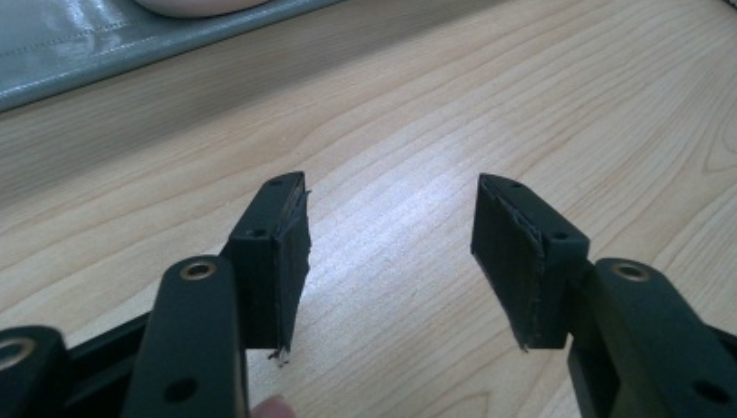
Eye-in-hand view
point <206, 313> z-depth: 6.3 cm.
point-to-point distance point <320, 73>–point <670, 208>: 18.6 cm.
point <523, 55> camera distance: 23.5 cm.
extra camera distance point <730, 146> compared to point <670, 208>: 3.1 cm.
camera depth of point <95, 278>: 13.3 cm.
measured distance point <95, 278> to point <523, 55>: 24.1 cm.
